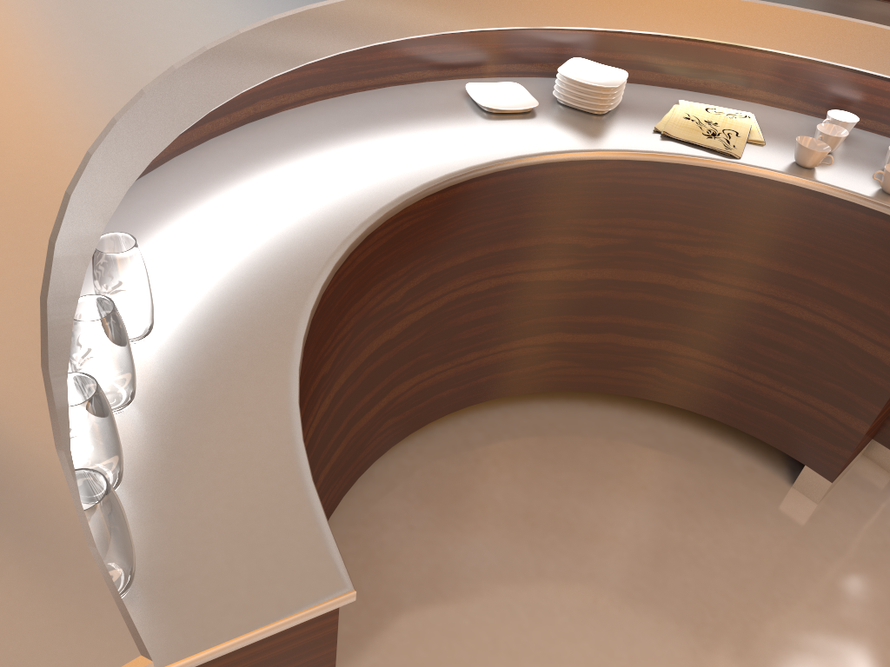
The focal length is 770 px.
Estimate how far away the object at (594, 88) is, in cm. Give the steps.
Edges: (555, 82), (623, 90)
Actual span ≈ 16.2 cm
Apparent span = √((623 - 555)² + (90 - 82)²) = 68 px
Distance = focal length · actual span / apparent span = 770 · 16.2 / 68 = 183.4 cm
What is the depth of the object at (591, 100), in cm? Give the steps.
Edges: (553, 94), (621, 98)
Actual span ≈ 16.3 cm
Apparent span = √((621 - 553)² + (98 - 94)²) = 68 px
Distance = focal length · actual span / apparent span = 770 · 16.3 / 68 = 184.6 cm
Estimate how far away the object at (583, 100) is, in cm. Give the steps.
Edges: (553, 95), (622, 96)
Actual span ≈ 16.4 cm
Apparent span = √((622 - 553)² + (96 - 95)²) = 69 px
Distance = focal length · actual span / apparent span = 770 · 16.4 / 69 = 183.0 cm
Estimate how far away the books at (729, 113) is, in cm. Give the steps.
Edges: (679, 99), (762, 145)
Actual span ≈ 22.9 cm
Apparent span = √((762 - 679)² + (145 - 99)²) = 95 px
Distance = focal length · actual span / apparent span = 770 · 22.9 / 95 = 185.6 cm
